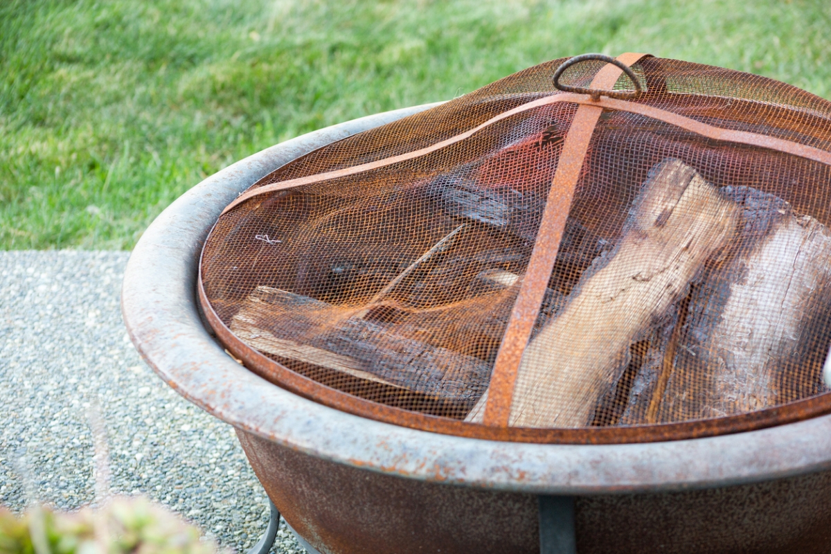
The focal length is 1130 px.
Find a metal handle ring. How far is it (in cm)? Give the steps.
Position in the image: (598, 91)
Edge pixels: (554, 71), (640, 86)
Apparent size = sqrt((640 - 554)^2 + (86 - 71)^2) = 87 px
Physical size ≈ 9.0 cm
Depth = focal length * physical size / apparent size = 1130 * 9.0 / 87 = 116.9 cm
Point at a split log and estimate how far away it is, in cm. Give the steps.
Position in the image: (622, 296)
Edge pixels: (527, 426), (706, 182)
Apparent size = sqrt((706 - 527)^2 + (426 - 182)^2) = 303 px
Physical size ≈ 30.6 cm
Depth = focal length * physical size / apparent size = 1130 * 30.6 / 303 = 114.1 cm
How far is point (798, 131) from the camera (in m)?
1.212
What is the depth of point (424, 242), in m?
1.251
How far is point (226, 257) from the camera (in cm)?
123.7
